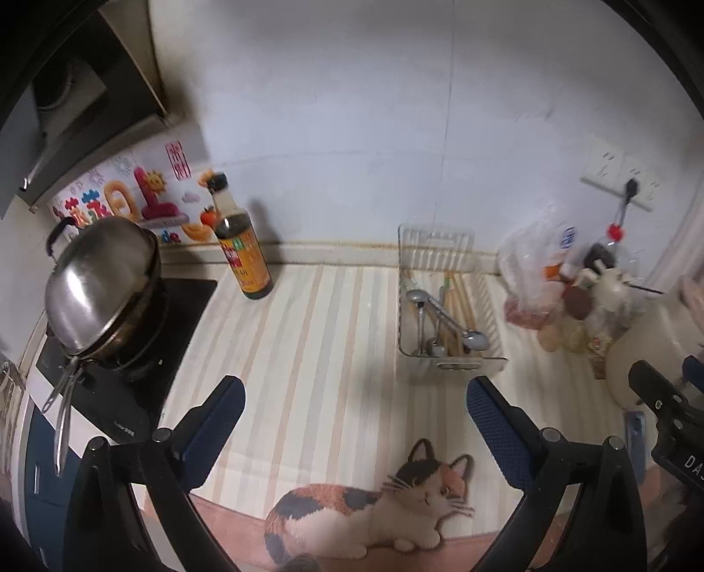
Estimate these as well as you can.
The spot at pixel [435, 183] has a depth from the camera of 15.4 in.
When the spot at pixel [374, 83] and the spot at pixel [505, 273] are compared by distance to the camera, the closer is the spot at pixel [374, 83].
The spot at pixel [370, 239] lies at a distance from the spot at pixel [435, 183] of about 6.6 in.
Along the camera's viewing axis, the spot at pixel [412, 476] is 11.6 in out.
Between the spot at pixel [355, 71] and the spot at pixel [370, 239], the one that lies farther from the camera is the spot at pixel [370, 239].
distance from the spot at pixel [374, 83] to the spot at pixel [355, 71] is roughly 1.2 in
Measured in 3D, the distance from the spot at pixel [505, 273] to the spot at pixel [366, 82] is 15.4 in.
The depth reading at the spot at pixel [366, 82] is 10.8 in.
